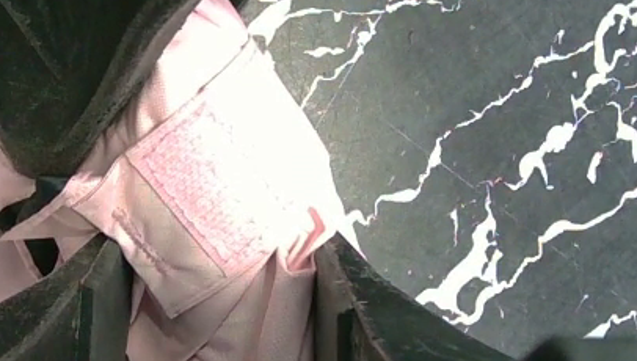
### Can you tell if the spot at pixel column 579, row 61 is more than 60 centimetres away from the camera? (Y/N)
N

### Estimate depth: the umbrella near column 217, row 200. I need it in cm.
The depth is 12.1 centimetres.

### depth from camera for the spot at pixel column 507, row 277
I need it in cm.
It's 23.3 centimetres away.

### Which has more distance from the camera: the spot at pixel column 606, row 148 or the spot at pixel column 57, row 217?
Farther: the spot at pixel column 606, row 148

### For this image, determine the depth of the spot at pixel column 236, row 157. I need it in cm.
Close to 12.3 centimetres.

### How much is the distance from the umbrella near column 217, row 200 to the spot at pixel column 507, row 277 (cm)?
approx 14.0 centimetres

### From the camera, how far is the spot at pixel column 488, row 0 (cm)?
Depth: 22.6 centimetres.

